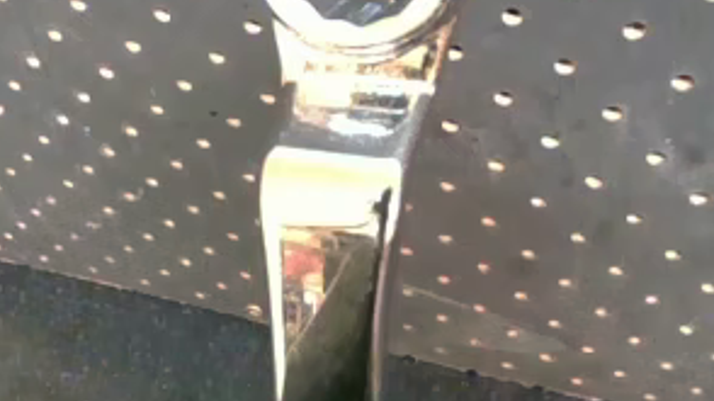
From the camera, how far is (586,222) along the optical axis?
226mm

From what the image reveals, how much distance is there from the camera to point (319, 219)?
82 mm

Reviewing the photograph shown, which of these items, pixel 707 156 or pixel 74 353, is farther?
pixel 74 353

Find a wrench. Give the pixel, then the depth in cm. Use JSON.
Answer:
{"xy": [338, 219], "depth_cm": 8.1}

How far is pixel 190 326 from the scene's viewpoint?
0.339m

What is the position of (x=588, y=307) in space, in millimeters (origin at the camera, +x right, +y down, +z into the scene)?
(74, 34, 261)

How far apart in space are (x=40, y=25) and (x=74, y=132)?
4.8 cm

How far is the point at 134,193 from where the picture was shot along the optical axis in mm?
281

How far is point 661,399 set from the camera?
0.968 ft

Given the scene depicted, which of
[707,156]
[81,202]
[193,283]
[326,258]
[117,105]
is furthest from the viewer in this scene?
[193,283]

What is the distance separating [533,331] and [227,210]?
0.378 feet

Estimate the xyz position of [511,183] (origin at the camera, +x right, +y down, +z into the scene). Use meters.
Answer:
(0.042, -0.005, 0.221)

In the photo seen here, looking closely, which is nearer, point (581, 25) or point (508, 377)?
point (581, 25)

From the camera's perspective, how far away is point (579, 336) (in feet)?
0.907

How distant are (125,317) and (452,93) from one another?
8.13 inches

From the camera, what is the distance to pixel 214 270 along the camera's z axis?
312 mm

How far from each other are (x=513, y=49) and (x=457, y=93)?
0.021 metres

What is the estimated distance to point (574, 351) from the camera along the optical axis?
0.934 feet
